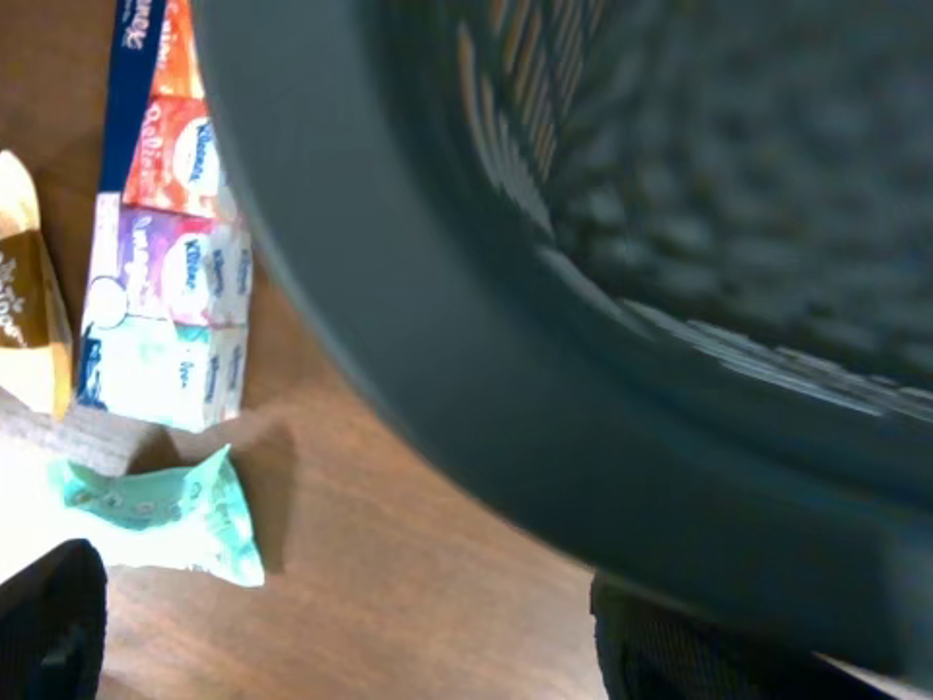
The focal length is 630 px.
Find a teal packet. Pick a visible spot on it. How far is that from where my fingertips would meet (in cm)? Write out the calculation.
Where the fingertips would meet: at (371, 574), depth ≈ 9.5 cm
Teal packet: at (162, 518), depth ≈ 33.4 cm
Ahead = object depth - fingertip depth = 33.4 - 9.5 = 23.9 cm
Right of the fingertips ≈ -11.3 cm
Down from the fingertips ≈ 5.5 cm
Straight-line distance = √(ahead² + right² + down²) = √(23.9² + (-11.3)² + 5.5²) = 27.0 cm
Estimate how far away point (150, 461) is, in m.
0.382
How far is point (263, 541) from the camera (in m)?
0.369
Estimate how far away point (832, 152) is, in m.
0.269
